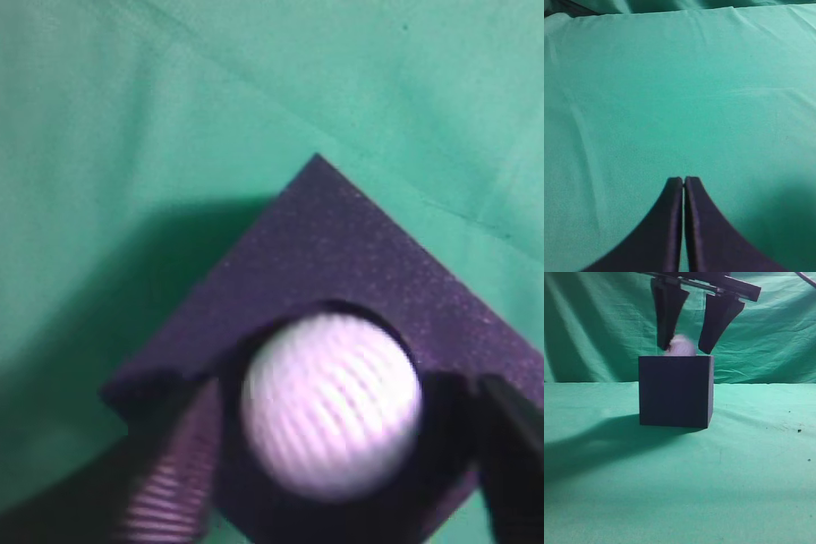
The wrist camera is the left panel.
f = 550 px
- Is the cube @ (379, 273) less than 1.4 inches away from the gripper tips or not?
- Yes
